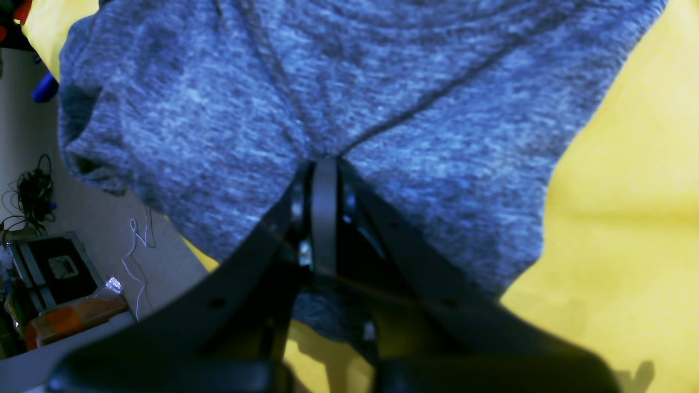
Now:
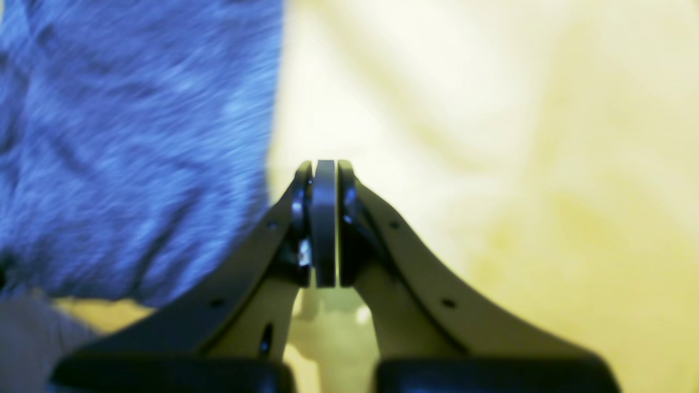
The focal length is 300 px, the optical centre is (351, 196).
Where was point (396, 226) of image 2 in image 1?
on the gripper
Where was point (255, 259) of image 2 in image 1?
on the gripper
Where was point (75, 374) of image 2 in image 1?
on the gripper
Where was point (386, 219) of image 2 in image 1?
on the gripper
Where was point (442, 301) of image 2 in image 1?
on the gripper
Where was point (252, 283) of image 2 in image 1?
on the gripper
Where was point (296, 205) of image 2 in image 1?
on the gripper
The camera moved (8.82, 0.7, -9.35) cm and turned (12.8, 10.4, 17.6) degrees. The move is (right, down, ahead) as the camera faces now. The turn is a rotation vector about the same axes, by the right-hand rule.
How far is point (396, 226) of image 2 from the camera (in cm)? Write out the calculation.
Same point in image 1: it moves with the camera, so can't triangulate
Estimated depth ≈ 8.6 cm
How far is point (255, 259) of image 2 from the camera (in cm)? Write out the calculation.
Same point in image 1: it moves with the camera, so can't triangulate
Estimated depth ≈ 7.3 cm
